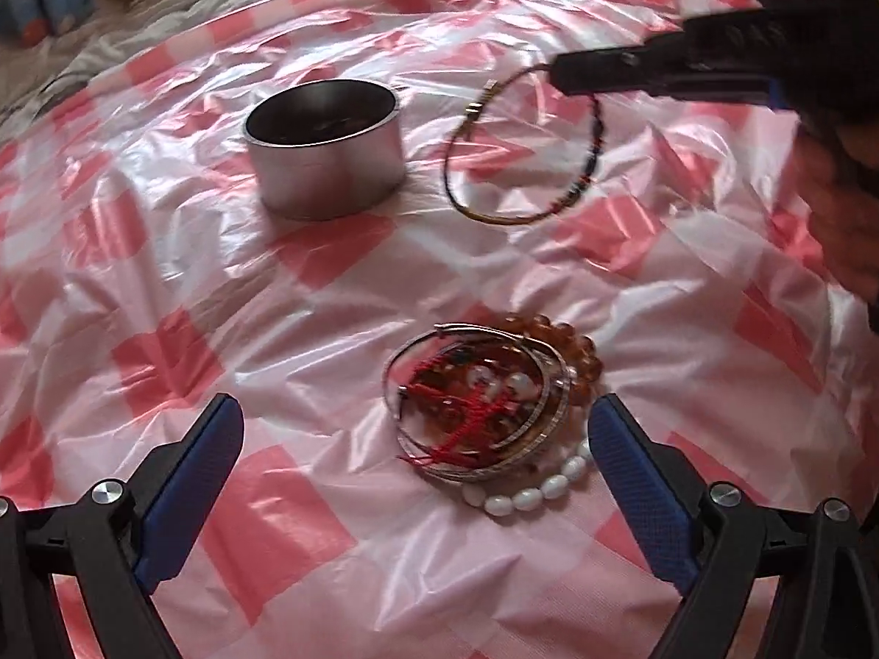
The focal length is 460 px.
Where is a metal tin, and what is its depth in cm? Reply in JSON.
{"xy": [325, 157], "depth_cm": 23.1}
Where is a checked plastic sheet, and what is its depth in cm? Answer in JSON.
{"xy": [48, 311], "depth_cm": 20.0}
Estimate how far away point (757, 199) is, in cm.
23.5
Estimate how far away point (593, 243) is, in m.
0.224
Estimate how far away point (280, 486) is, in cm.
14.7
